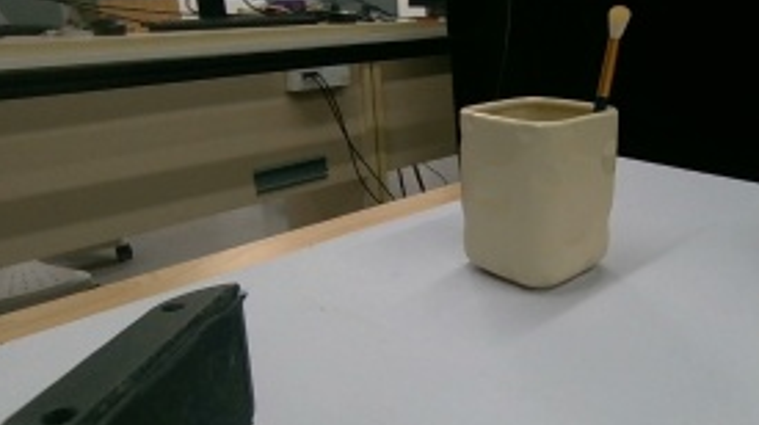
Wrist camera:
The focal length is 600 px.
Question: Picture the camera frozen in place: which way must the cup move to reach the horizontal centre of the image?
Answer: Left

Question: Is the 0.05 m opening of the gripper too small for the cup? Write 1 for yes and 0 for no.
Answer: 1

